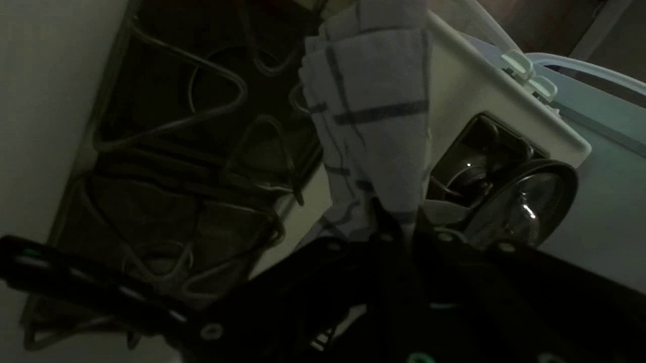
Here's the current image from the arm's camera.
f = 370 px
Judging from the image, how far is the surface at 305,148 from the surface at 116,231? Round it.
about 20cm

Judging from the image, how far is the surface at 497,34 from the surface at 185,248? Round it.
about 53cm

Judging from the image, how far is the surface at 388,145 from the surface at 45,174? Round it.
about 31cm

